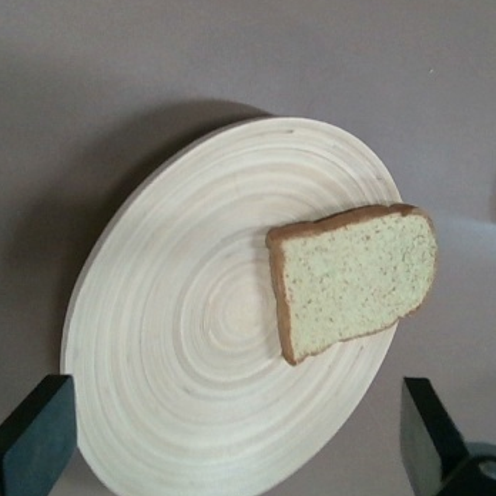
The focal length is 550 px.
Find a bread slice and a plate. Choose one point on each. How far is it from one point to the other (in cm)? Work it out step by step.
Bread slice: at (351, 272), depth ≈ 44.5 cm
Plate: at (197, 416), depth ≈ 42.0 cm
Gap across the image ≈ 16.1 cm
Depth gap = 44.5 − 42.0 = 2.5 cm
Straight-line distance = √(gap across the image² + depth gap²) = √(16.1² + 2.5²) = 16.3 cm
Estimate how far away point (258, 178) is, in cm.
39.0
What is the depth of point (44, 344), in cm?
34.9
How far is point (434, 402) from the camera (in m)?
0.131
